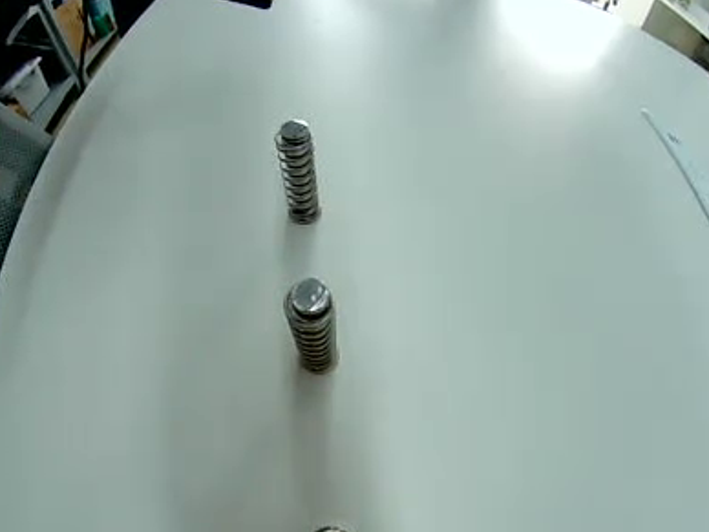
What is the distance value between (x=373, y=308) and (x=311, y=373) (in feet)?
0.135

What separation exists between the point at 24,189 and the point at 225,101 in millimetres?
183

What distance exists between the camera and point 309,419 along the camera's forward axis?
147 millimetres

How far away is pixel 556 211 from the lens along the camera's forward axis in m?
0.215

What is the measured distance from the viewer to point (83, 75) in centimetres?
144.7

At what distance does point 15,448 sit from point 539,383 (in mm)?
267

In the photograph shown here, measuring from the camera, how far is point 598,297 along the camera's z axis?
186 mm

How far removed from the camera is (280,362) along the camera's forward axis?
15.9cm

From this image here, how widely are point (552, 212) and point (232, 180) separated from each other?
0.187 metres

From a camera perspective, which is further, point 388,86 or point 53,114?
point 53,114

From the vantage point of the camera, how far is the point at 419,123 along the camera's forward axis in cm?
24.5

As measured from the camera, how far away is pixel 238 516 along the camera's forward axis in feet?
0.407

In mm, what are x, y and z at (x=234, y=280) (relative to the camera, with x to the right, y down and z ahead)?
(-56, 6, 179)

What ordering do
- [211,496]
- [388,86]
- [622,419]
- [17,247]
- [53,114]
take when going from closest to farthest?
[211,496]
[622,419]
[17,247]
[388,86]
[53,114]

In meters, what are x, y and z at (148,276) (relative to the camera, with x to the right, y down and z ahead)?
(-0.104, 0.001, 0.179)

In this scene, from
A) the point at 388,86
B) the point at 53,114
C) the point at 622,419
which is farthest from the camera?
the point at 53,114

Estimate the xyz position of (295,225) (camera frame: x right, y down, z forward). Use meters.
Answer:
(-0.030, -0.021, 0.196)

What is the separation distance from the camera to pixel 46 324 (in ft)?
0.534

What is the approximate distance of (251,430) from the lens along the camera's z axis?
14.3cm

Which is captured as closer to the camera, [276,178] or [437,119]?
[276,178]

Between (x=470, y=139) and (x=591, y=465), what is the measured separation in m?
0.201

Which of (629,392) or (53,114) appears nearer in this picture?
(629,392)

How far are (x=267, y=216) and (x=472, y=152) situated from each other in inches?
5.23
